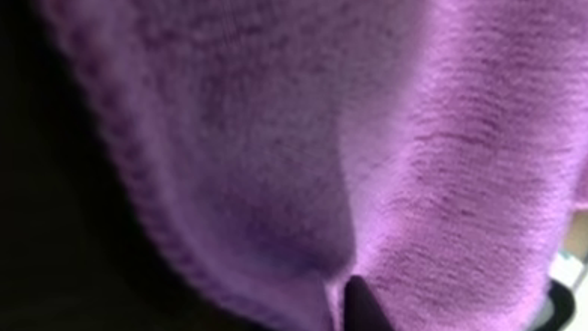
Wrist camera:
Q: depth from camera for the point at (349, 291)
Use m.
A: 0.085 m
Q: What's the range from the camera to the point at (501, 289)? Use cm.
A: 14.2 cm
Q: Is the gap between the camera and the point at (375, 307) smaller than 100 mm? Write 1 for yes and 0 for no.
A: 1
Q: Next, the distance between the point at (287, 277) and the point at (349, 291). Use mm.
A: 15 mm
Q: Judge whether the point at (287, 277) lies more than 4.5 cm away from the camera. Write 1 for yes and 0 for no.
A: 1
